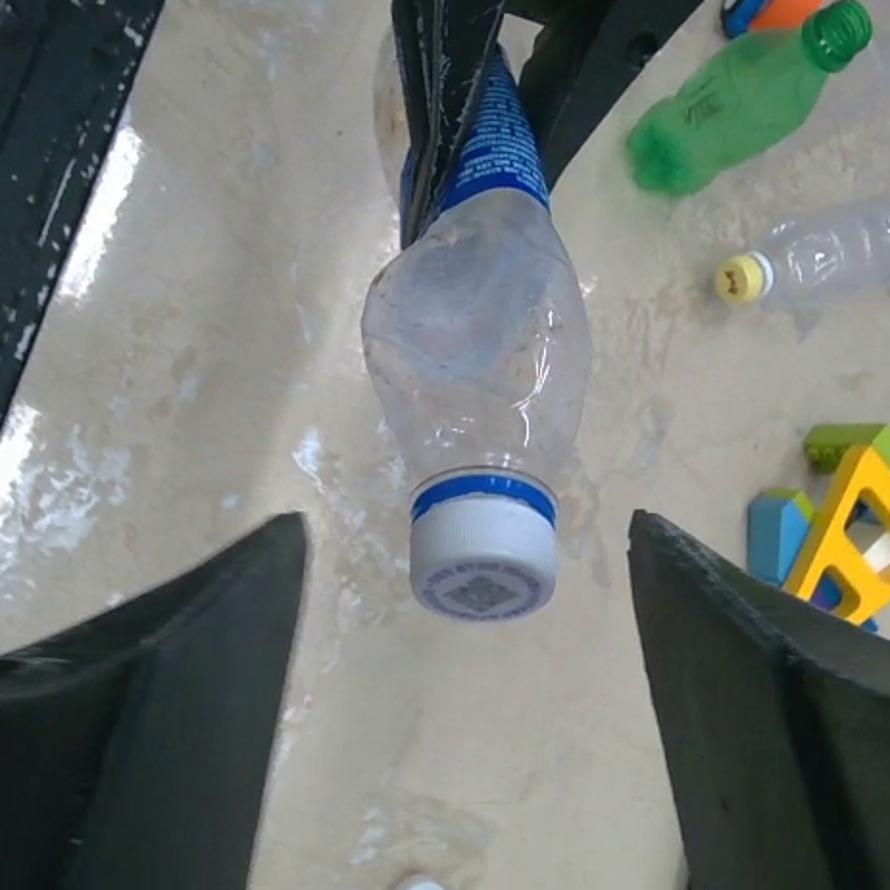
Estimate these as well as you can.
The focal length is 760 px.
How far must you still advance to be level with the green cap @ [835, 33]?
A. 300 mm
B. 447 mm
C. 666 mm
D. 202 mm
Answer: A.
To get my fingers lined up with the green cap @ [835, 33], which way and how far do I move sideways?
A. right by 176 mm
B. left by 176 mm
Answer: A.
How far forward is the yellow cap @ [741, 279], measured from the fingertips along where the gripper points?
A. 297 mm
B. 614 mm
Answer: A.
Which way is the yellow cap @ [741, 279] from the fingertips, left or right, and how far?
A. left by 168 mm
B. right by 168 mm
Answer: B.
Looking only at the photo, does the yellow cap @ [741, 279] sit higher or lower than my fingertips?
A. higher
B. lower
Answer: A.
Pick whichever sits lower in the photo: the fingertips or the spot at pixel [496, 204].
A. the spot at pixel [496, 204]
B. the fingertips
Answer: B.
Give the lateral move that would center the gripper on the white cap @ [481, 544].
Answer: Right by 3 mm
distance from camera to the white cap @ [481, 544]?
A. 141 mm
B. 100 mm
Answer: A.
